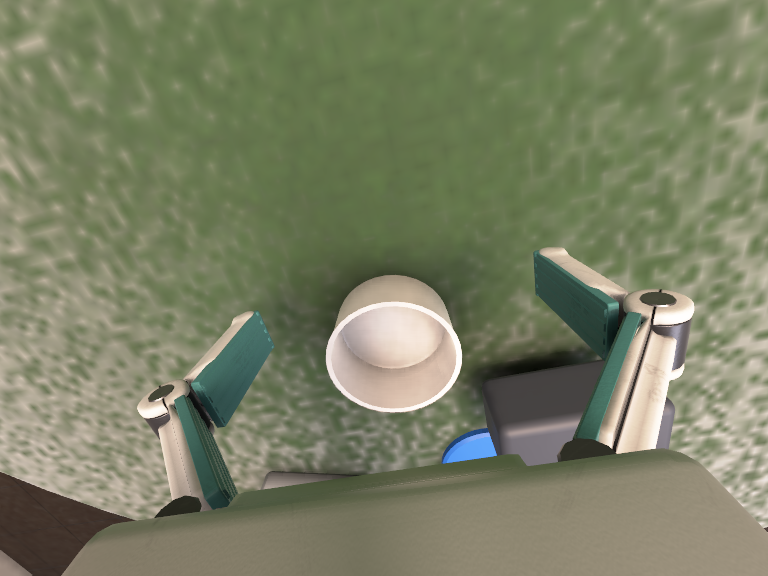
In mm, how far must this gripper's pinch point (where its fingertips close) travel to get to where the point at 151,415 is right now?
112

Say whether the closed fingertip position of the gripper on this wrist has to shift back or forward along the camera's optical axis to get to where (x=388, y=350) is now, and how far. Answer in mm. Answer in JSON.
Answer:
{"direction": "forward", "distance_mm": 132}

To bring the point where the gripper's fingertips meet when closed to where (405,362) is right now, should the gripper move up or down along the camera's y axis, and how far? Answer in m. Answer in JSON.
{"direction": "down", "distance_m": 0.064}

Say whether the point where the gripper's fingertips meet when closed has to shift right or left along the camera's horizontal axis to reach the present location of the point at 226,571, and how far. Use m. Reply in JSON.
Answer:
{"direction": "left", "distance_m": 0.027}

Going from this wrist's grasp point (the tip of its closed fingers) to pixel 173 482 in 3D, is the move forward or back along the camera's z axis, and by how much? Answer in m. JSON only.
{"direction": "back", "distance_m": 0.081}

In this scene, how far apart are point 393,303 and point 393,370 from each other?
108mm

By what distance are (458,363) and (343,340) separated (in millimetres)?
107

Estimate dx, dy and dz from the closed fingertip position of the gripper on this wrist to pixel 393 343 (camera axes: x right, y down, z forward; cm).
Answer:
(0.3, 4.4, 12.8)

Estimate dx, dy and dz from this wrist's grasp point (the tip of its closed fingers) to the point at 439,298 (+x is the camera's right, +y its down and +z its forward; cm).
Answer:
(4.1, 0.2, 9.9)

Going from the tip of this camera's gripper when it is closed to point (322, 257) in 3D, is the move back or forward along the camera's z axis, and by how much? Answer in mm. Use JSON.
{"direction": "forward", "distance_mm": 97}

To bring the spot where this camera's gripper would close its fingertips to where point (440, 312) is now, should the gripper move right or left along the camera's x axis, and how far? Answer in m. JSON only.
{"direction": "right", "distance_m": 0.037}

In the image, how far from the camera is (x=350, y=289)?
0.282 meters

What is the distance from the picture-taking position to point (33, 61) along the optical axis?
215mm

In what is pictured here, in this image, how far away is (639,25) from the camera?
20.2 cm

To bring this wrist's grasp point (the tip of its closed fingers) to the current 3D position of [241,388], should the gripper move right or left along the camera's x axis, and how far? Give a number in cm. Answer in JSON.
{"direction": "left", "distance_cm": 7.0}

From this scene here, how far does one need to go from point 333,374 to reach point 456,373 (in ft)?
0.312

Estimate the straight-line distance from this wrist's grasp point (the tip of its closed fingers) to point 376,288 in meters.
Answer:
0.080

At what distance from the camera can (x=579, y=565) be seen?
3.6cm

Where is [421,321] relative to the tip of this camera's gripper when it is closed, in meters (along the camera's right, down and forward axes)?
(0.028, 0.023, 0.118)

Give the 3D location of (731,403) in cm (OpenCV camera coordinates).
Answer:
(35.3, 11.7, 32.8)
